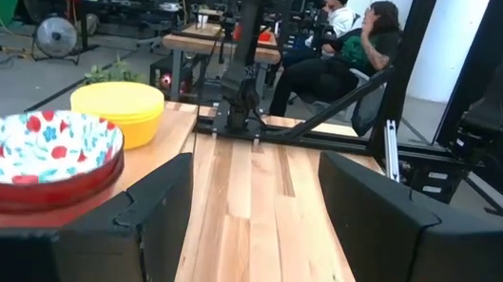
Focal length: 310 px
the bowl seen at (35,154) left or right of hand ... left
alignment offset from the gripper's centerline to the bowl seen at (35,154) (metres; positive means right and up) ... -0.19, -0.08
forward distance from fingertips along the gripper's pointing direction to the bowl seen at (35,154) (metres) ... 0.16
